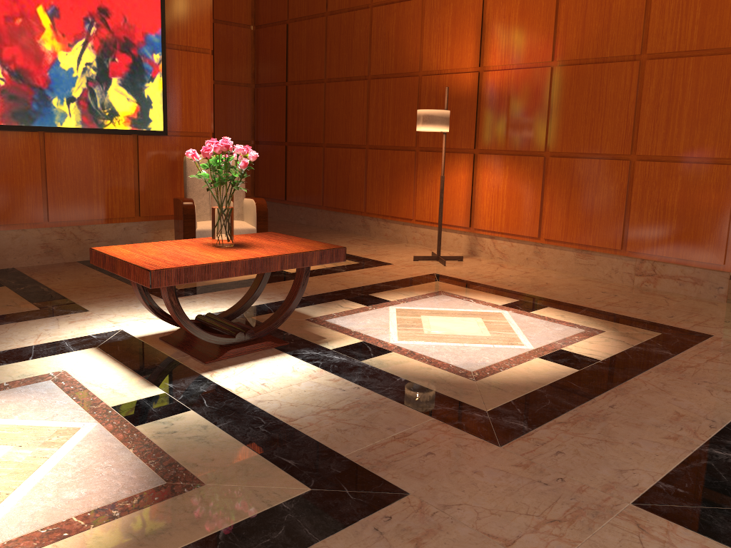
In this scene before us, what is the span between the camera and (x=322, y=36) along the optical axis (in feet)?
25.9

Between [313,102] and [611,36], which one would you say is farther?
[313,102]

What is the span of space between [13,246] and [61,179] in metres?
0.67

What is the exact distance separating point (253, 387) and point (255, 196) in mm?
6706

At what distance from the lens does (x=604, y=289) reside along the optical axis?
5173mm

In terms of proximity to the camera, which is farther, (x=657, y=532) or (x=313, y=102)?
(x=313, y=102)

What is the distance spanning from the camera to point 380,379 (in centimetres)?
305

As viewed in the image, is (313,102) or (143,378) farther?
(313,102)

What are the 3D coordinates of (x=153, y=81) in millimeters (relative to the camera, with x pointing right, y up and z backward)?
(-1933, 1521, -5759)

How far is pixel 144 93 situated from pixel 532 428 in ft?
15.3

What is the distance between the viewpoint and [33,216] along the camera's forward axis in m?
5.29

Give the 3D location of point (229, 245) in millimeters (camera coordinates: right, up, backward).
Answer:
(-742, 20, -3452)

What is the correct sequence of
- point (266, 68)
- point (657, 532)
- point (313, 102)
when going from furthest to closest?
point (266, 68)
point (313, 102)
point (657, 532)

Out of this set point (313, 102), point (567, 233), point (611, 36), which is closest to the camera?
point (611, 36)

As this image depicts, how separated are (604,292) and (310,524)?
3.81 metres

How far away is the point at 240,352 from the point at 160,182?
3.21 metres

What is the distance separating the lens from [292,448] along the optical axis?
7.68ft

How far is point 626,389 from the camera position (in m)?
3.02

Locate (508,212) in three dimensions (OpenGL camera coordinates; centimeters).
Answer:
(139, 35, -615)

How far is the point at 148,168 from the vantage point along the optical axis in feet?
19.4

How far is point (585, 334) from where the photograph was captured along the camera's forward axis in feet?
12.8

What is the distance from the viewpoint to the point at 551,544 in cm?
182

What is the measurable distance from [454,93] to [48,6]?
3753 millimetres
